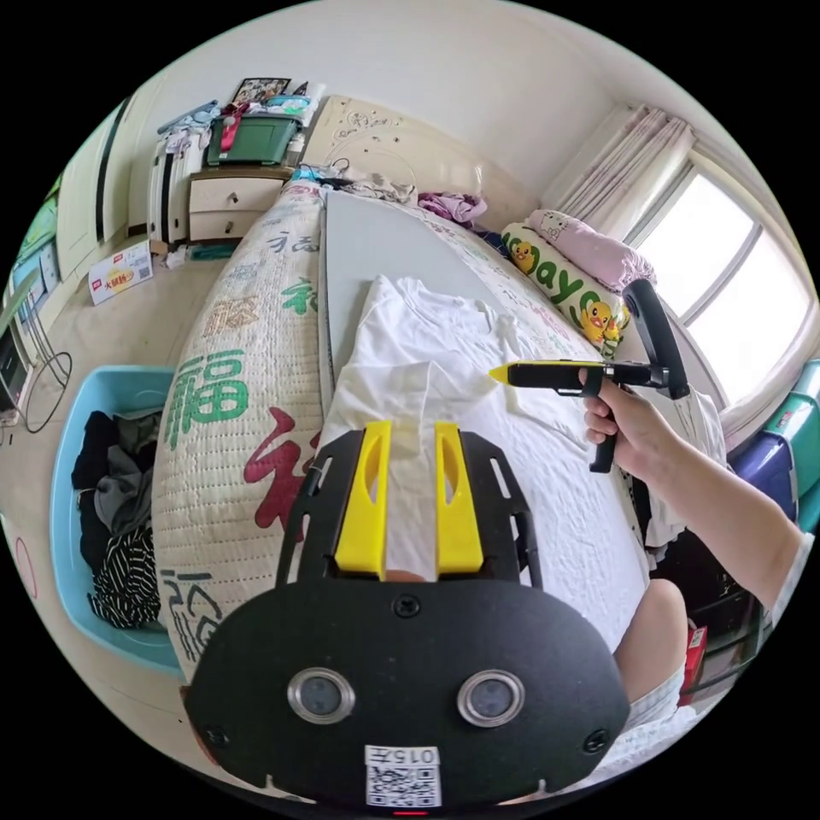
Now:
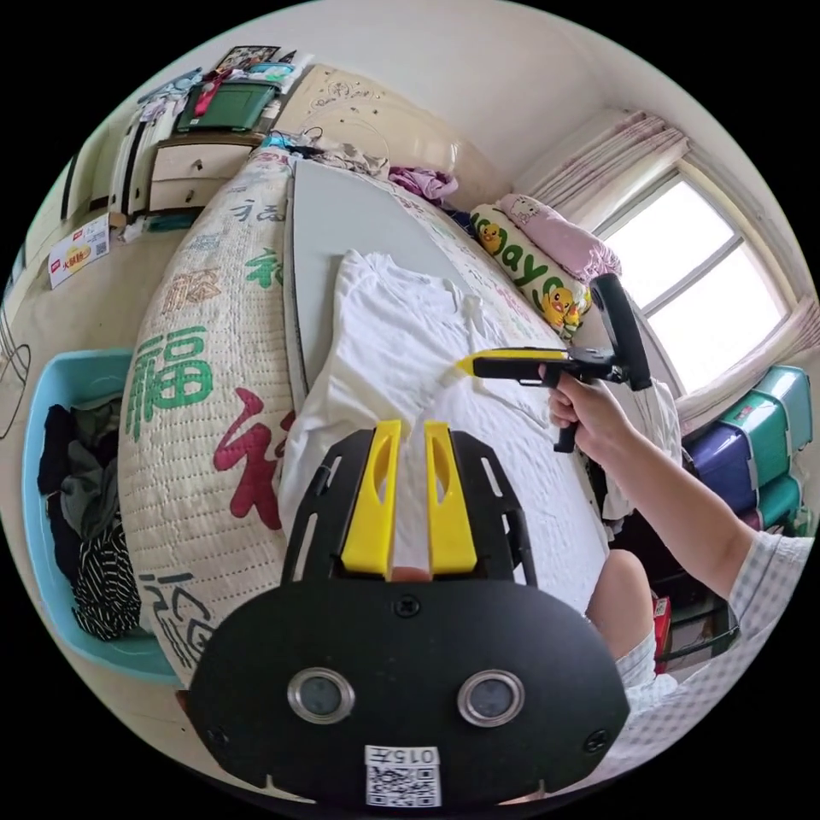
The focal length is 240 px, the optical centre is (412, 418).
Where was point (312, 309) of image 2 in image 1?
[343, 333]
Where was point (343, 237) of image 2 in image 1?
[375, 264]
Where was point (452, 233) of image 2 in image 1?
[485, 255]
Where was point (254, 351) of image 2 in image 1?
[289, 373]
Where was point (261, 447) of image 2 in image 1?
[290, 462]
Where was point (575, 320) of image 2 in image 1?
[615, 335]
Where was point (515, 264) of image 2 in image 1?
[550, 281]
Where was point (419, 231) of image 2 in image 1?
[451, 254]
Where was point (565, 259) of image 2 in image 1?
[598, 271]
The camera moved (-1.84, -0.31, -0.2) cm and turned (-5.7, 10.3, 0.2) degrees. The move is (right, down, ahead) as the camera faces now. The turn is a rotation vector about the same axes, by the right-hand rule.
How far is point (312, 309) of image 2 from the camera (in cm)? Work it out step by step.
Same point in image 1: (343, 333)
Lens distortion: too large to triangulate
Depth by eye: about 29.9 cm
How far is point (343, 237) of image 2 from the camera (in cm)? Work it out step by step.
Same point in image 1: (375, 264)
Lens distortion: too large to triangulate
Depth by eye: about 45.2 cm
